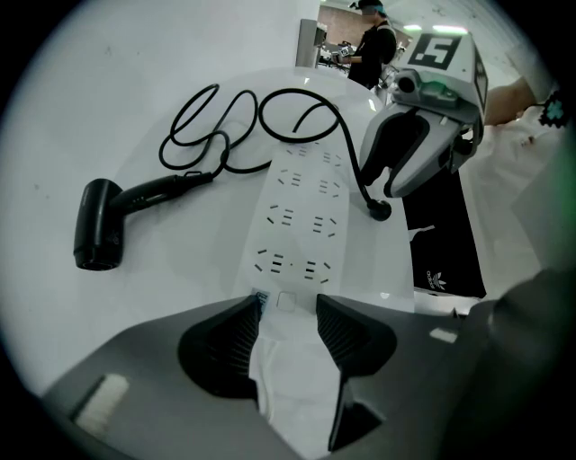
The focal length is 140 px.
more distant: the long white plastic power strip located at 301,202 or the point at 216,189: The point at 216,189.
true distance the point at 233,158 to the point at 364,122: 28.5 centimeters.
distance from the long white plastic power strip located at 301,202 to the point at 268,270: 6.5 centimeters.
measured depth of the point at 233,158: 16.9 centimeters.
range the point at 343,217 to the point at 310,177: 4.9 centimeters.
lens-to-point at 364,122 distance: 23.0 centimeters.
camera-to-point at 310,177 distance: 12.4 centimeters.
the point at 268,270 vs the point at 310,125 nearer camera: The point at 268,270.
